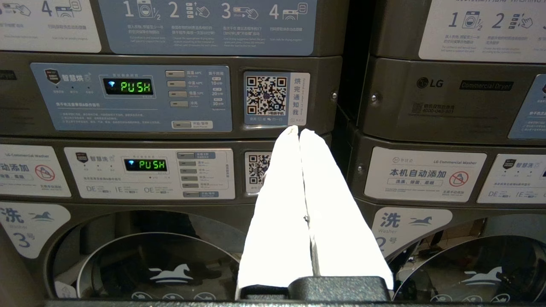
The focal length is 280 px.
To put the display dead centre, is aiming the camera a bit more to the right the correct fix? no
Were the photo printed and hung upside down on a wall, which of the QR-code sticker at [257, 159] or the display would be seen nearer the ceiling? the QR-code sticker
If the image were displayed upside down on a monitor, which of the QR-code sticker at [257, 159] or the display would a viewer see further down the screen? the display
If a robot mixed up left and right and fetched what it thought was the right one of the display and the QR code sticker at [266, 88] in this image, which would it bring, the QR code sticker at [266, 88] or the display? the display
